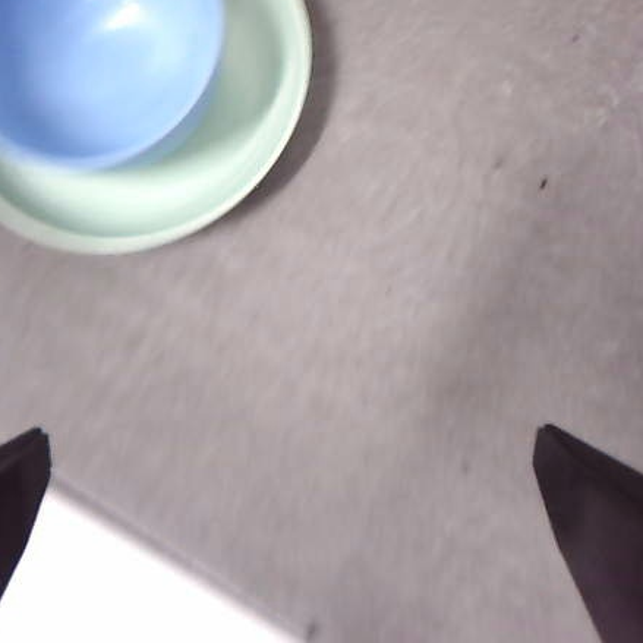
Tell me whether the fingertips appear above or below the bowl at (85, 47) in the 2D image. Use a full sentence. In the 2D image, the fingertips are below the bowl at (85, 47).
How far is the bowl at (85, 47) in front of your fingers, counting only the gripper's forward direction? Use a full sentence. The gripper's remaining advance to be level with the bowl at (85, 47) is 29 cm.
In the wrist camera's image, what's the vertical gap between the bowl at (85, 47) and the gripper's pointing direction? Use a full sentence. In the gripper's frame, the bowl at (85, 47) sits relative to its pointing line, up or down, at 6 cm up.
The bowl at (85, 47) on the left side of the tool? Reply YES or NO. YES
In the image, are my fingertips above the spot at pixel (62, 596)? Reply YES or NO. YES.
